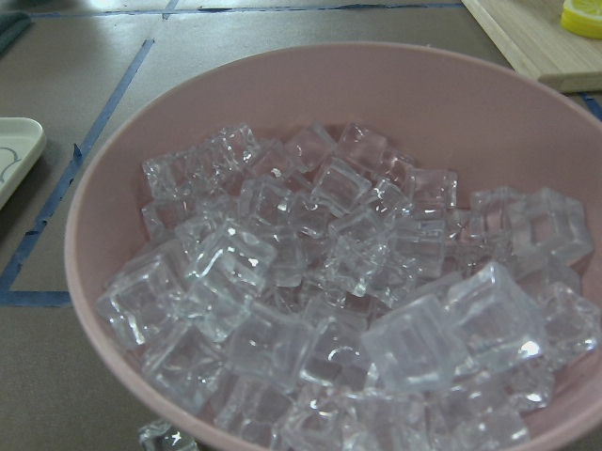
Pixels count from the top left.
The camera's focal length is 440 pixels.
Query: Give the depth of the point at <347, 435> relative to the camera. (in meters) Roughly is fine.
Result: 0.12 m.
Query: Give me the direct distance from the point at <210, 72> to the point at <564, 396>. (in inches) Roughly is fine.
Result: 8 in.
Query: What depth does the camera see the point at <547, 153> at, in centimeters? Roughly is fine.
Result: 19 cm.
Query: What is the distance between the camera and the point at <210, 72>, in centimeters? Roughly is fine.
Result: 21 cm.
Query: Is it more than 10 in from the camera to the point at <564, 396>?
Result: No.
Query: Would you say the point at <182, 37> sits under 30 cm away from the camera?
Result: No.
